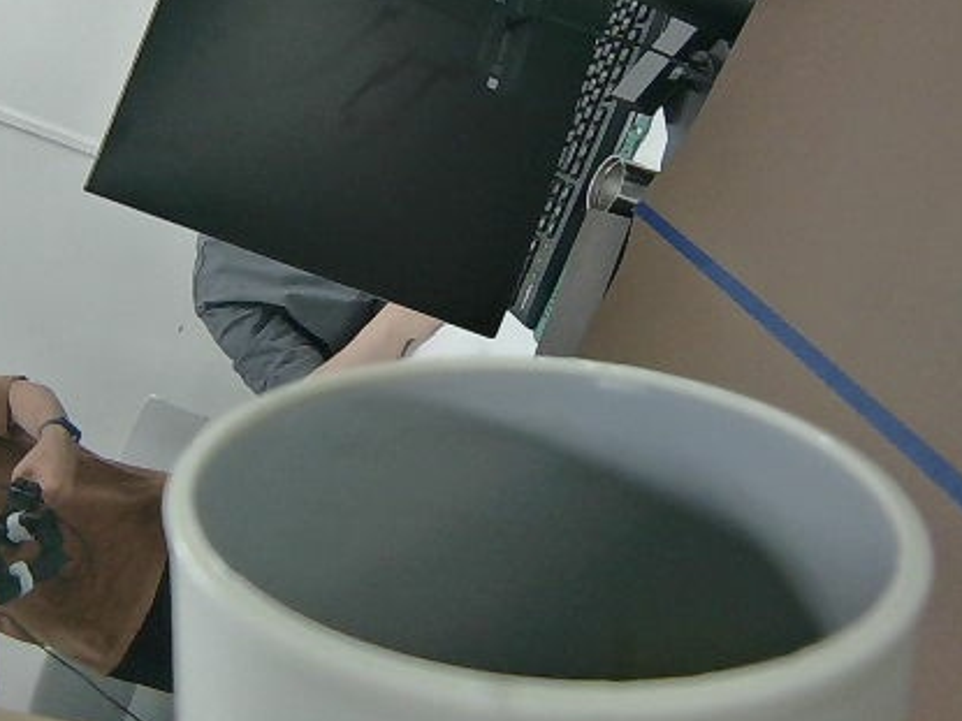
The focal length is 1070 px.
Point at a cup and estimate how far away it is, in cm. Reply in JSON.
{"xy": [448, 562], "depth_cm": 17.3}
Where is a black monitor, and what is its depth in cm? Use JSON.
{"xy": [346, 105], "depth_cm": 75.2}
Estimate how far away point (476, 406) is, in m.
0.17
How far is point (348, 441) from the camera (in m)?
0.16
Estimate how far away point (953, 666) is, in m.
0.39
